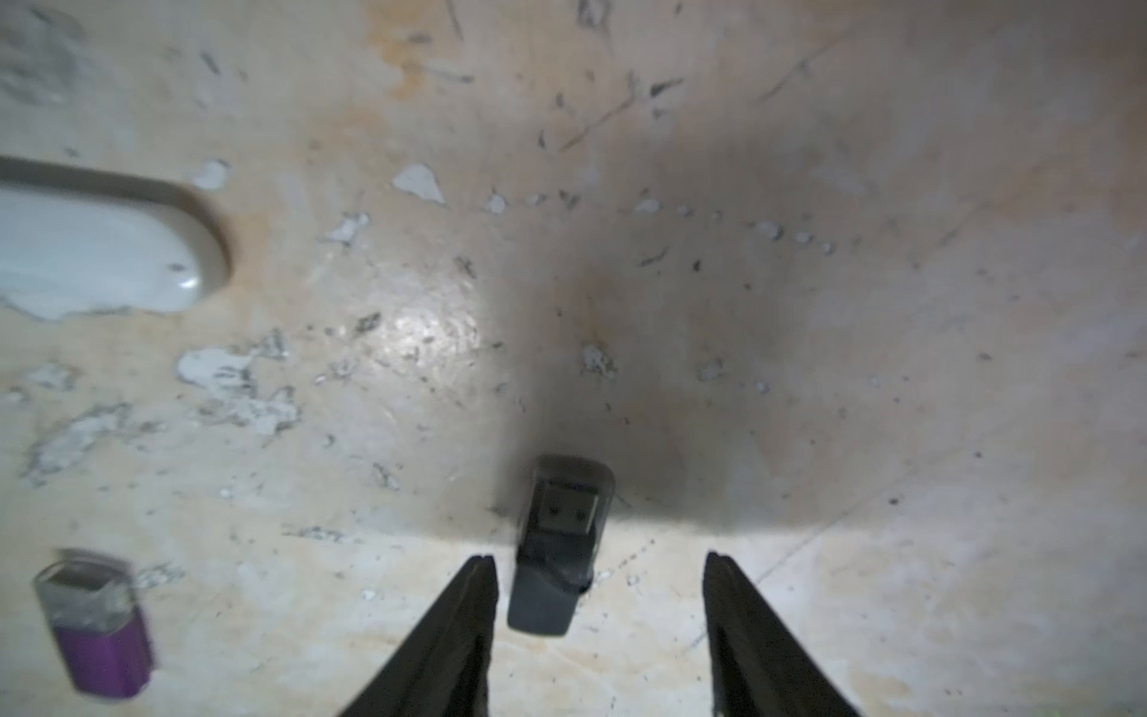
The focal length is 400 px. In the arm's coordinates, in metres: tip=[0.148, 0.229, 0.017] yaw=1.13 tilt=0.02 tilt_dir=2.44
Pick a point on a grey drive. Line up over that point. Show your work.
Grey drive: pixel (556, 559)
Spot straight below the gripper: (583, 564)
Offset right in the picture ~ -0.008 m
Offset up in the picture ~ 0.002 m
Picture right, in the arm's axes = (cos(yaw), sin(yaw)) = (cos(1.13), sin(1.13)) = (0.427, 0.904)
Picture up, in the arm's axes = (-sin(yaw), cos(yaw)) = (-0.904, 0.427)
Move = offset right * picture right + offset up * picture up = -0.008 * (0.427, 0.904) + 0.002 * (-0.904, 0.427) = (-0.005, -0.006) m
New position = tip + move = (0.148, 0.229) + (-0.005, -0.006) = (0.143, 0.223) m
Length of the move = sqrt((-0.005)**2 + (-0.006)**2) = 0.008 m
Lined up to begin with (within 0.02 m)? 0.008 < 0.02, so yes
